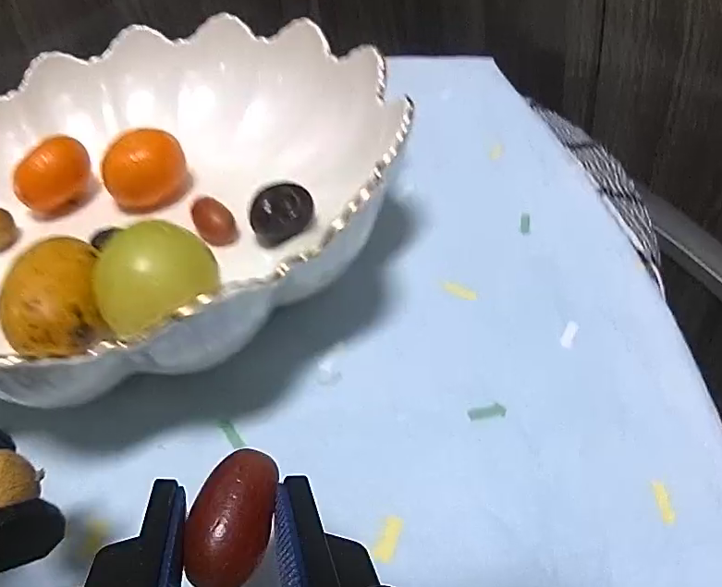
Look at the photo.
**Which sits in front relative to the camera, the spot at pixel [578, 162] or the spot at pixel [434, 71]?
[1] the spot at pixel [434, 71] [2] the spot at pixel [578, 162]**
2

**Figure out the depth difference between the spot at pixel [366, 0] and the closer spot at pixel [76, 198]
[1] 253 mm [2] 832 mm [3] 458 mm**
1

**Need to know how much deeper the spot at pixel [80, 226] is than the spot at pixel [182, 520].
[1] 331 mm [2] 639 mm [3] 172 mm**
3

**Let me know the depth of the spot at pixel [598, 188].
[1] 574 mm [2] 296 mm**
2

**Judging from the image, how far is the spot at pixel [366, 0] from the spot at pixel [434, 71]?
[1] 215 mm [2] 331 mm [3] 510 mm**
1

